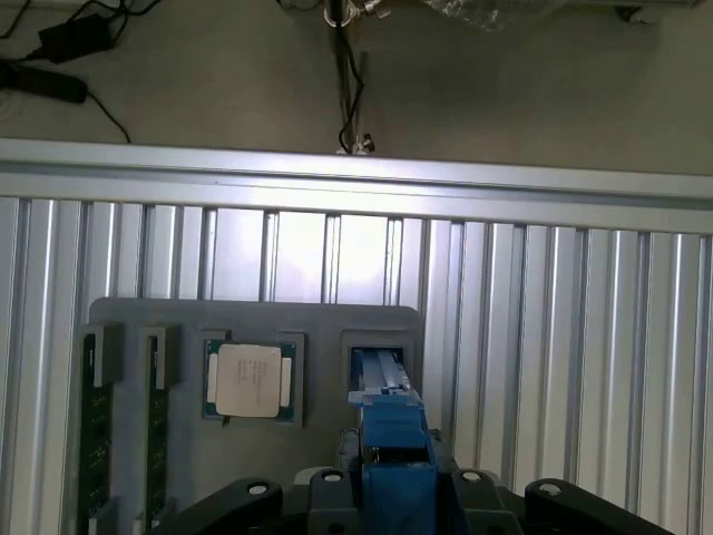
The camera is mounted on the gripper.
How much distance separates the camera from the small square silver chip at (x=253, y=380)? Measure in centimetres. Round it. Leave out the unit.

26

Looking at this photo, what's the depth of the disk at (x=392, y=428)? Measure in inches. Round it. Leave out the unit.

4

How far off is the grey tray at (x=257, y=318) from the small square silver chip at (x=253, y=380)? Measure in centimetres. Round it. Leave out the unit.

4

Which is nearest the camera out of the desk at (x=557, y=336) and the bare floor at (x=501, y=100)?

desk

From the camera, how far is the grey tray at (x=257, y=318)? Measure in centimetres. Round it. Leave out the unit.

27

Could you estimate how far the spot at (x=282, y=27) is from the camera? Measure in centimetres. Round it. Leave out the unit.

113

